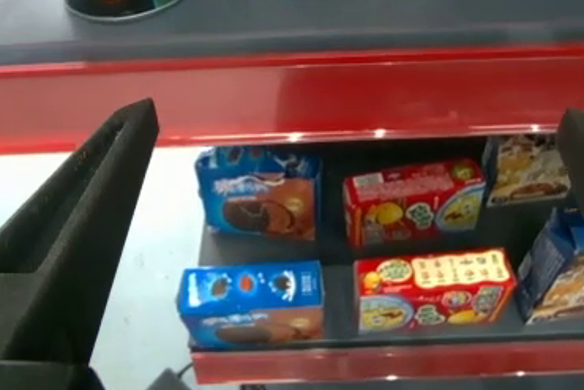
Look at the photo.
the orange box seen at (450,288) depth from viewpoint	49.8 centimetres
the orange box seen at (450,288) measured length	15.3 centimetres
